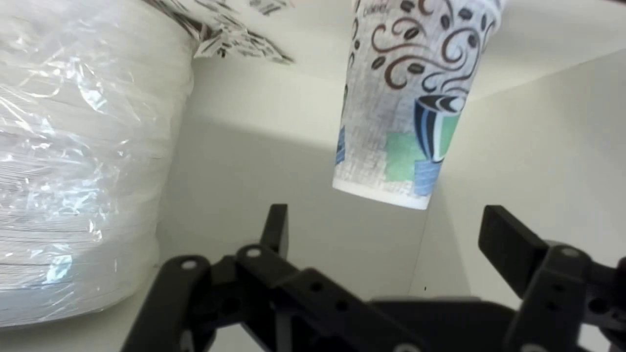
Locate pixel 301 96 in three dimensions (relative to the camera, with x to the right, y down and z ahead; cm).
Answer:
(-1.7, -10.2, 45.1)

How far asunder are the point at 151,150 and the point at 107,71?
7.5 centimetres

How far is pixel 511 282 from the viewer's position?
0.13 m

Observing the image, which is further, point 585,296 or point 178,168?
point 178,168

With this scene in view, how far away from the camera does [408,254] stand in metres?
0.49

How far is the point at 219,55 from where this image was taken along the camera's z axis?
1.459ft

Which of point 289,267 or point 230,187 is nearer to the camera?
point 289,267

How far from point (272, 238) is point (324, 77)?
0.34 m

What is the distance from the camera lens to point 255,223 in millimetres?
472

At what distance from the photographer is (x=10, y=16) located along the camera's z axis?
238 mm

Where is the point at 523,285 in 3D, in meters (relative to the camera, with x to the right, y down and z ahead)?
(0.075, 0.039, 0.129)

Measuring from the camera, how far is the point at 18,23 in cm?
24.0

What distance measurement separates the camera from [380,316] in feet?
0.26

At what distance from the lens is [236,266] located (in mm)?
111

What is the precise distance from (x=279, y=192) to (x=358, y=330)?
0.40 m

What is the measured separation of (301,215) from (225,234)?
0.339 ft

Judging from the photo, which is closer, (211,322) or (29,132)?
(211,322)
